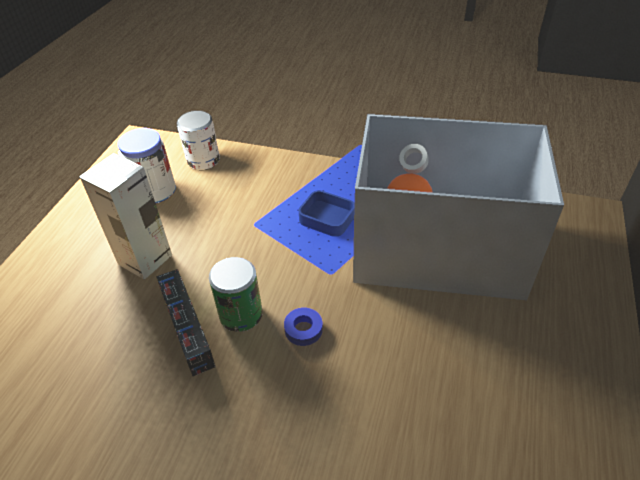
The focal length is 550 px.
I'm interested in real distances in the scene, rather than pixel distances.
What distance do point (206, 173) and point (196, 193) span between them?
6.7 centimetres

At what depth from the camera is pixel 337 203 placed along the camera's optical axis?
1.110 meters

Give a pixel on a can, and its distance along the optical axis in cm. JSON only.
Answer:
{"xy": [198, 140], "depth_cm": 115.5}

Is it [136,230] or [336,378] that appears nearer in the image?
[336,378]

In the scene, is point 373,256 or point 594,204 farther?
point 594,204

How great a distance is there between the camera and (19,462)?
0.770m

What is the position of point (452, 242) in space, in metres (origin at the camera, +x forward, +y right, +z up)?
(0.870, 0.210, -0.004)

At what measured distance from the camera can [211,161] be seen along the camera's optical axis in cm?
120.5

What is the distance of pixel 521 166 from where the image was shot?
3.218ft

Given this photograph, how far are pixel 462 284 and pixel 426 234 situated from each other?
0.438 feet

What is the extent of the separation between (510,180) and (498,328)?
0.281 meters

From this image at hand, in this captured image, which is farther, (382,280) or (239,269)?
(382,280)

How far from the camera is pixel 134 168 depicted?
88.6 centimetres

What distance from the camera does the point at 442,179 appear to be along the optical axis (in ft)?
3.376

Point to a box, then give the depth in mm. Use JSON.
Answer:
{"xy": [186, 323], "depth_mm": 867}

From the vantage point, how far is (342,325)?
3.004 feet

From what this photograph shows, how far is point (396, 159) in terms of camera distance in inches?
39.87

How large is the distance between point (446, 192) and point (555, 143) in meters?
1.574

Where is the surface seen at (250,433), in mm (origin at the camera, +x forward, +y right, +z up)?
(789, -100, -278)
